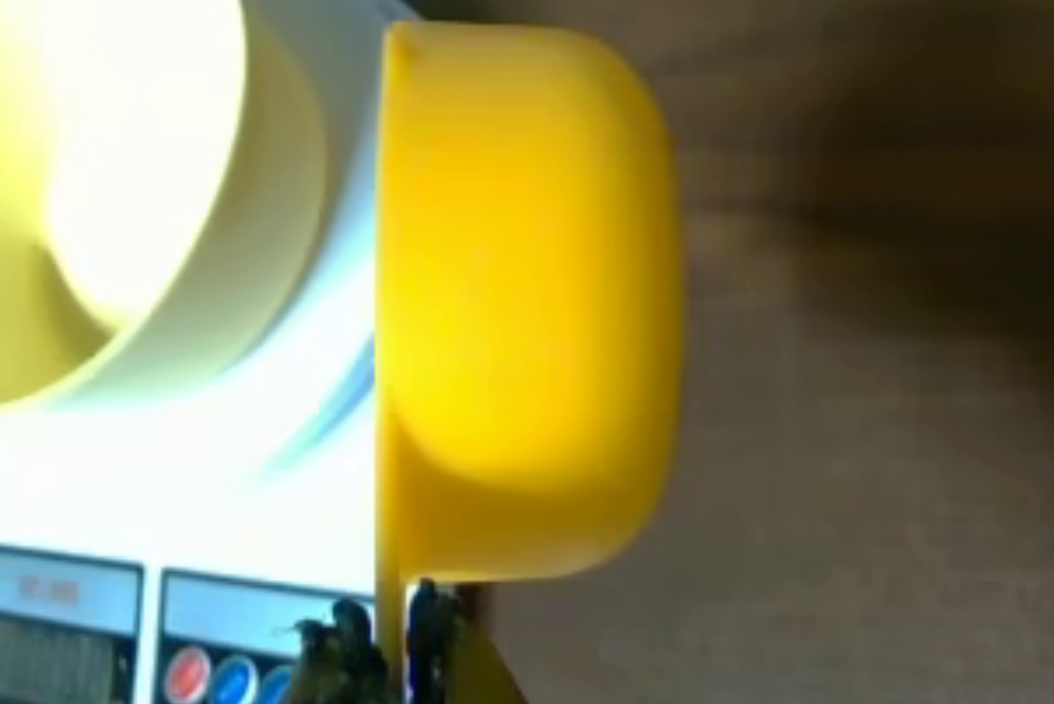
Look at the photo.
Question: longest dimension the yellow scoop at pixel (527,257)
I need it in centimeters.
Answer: 5.4

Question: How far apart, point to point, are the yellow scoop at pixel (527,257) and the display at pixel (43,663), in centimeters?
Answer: 23.3

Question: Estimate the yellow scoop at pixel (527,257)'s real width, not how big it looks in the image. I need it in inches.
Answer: 1.1

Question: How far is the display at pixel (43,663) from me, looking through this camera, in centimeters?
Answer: 29.1

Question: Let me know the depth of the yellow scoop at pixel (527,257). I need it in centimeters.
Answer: 10.2

